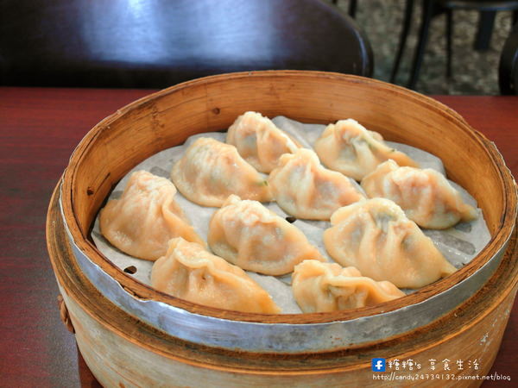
The steamed dumpling @ (384, 245) width? No need to be exact.
=> 4 cm
The steamed dumpling @ (384, 245) — how long is it? No need to be exact.
=> 7 cm
Tell me the distance between the steamer basket handle @ (65, 315) and the steamed dumpling @ (384, 245). No need to be exact.
=> 18 cm
I'm curious how long the white parchment paper liner @ (278, 285) is. No need to be exact.
=> 22 cm
